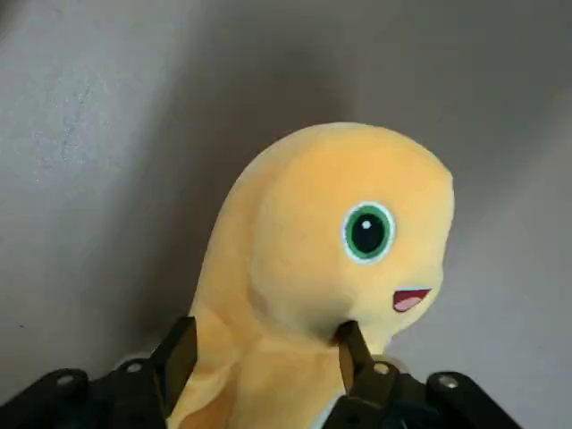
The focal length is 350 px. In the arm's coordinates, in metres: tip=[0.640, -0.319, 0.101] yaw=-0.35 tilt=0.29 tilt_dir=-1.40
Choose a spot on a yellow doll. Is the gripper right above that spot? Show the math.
Yellow doll: pixel (331, 232)
Where the gripper would land: (269, 331)
Error right in the image ≈ 0.024 m
Error up in the image ≈ 0.050 m
Image right, in the arm's axes = (cos(yaw), sin(yaw)) = (cos(-0.35), sin(-0.35)) = (0.939, -0.343)
Image up, in the arm's axes = (-sin(yaw), cos(yaw)) = (0.343, 0.939)
Move = error right × image right + error up × image up = 0.024 × (0.939, -0.343) + 0.050 × (0.343, 0.939) = (0.040, 0.039) m
Goal = tip + move = (0.640, -0.319) + (0.040, 0.039) = (0.680, -0.280) m
Distance to move = √(0.040² + 0.039²) = 0.056 m
Lined up (within 0.02 m)? 0.056 ≥ 0.02, so no
